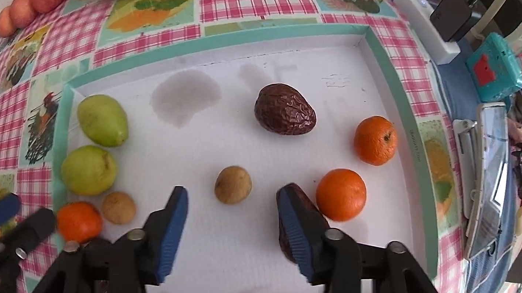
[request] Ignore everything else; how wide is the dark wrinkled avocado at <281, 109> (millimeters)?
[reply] 45 millimeters.
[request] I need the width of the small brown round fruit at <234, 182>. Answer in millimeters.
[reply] 24 millimeters.
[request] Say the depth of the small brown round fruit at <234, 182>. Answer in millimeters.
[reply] 143 millimeters.
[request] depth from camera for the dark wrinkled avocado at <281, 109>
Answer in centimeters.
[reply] 14.6 centimeters.
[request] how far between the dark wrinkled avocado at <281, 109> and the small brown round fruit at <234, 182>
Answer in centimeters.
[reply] 5.7 centimeters.
